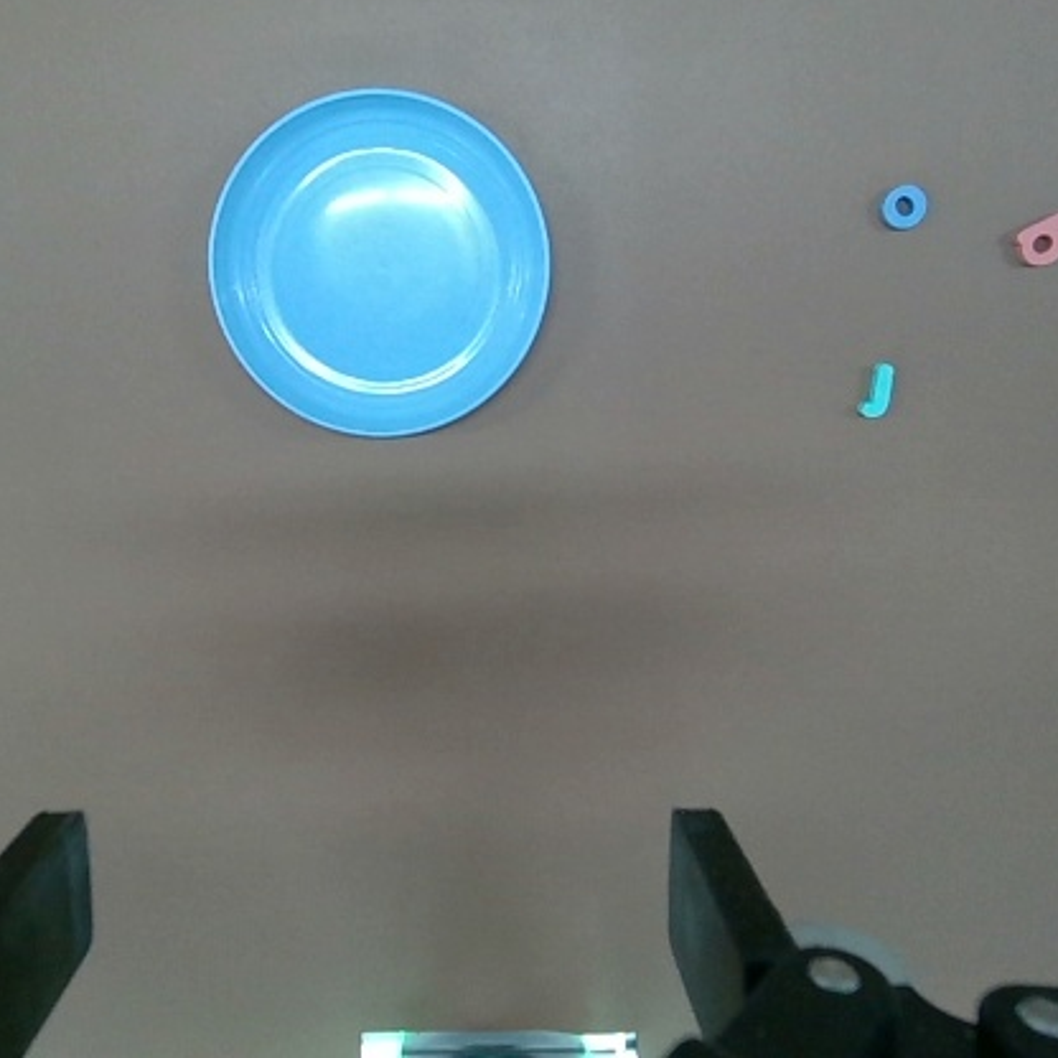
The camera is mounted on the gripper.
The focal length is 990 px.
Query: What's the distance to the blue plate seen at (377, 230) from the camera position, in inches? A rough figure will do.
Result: 23in
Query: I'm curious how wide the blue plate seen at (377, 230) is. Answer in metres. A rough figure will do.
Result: 0.20m
